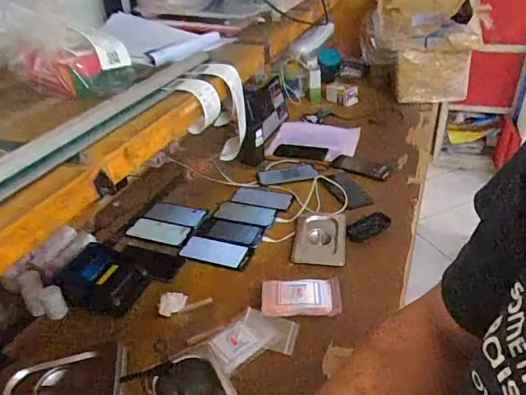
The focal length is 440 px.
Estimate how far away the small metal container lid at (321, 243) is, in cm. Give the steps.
Edges: (293, 240), (345, 240)
Actual size across the view: about 12.2 cm
Size in the image = 345 - 293 = 52 px
Distance from the camera = focal length * actual size / size in the image = 440 * 12.2 / 52 = 103.2 cm
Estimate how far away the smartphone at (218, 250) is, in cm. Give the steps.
Edges: (184, 246), (246, 259)
Actual size across the view: about 14.8 cm
Size in the image = sqrt((246 - 184)^2 + (259 - 246)^2) = 63 px
Distance from the camera = focal length * actual size / size in the image = 440 * 14.8 / 63 = 103.4 cm
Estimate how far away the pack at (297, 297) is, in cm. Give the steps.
Edges: (261, 300), (340, 296)
Actual size across the view: about 15.6 cm
Size in the image = sqrt((340 - 261)^2 + (300 - 296)^2) = 79 px
Distance from the camera = focal length * actual size / size in the image = 440 * 15.6 / 79 = 86.9 cm
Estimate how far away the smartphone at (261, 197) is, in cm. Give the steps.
Edges: (234, 192), (291, 203)
Actual size across the view: about 15.8 cm
Size in the image = sqrt((291 - 234)^2 + (203 - 192)^2) = 58 px
Distance from the camera = focal length * actual size / size in the image = 440 * 15.8 / 58 = 119.9 cm
